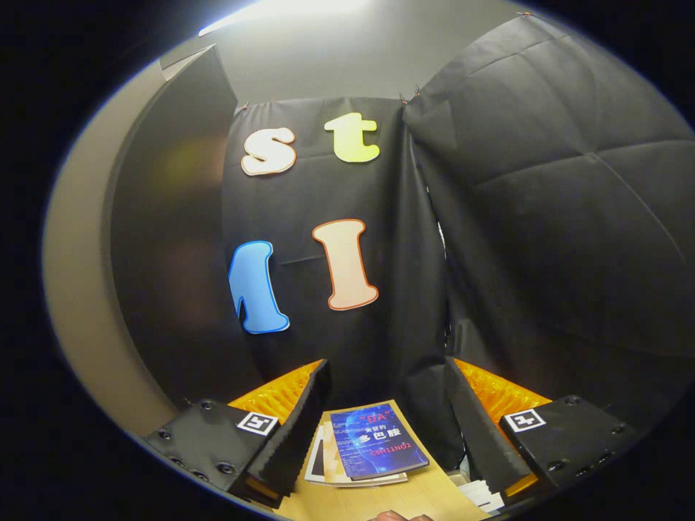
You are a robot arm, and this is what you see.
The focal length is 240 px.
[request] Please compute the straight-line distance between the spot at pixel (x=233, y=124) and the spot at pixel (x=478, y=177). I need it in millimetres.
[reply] 883
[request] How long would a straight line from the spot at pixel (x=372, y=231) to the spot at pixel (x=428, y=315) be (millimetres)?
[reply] 386
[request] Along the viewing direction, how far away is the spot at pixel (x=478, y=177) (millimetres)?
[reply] 473
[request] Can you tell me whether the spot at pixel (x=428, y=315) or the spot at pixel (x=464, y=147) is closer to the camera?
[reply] spot at pixel (x=464, y=147)
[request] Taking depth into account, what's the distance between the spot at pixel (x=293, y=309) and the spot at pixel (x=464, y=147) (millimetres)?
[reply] 731
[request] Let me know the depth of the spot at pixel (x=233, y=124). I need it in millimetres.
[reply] 675
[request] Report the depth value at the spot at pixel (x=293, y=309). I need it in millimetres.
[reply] 706
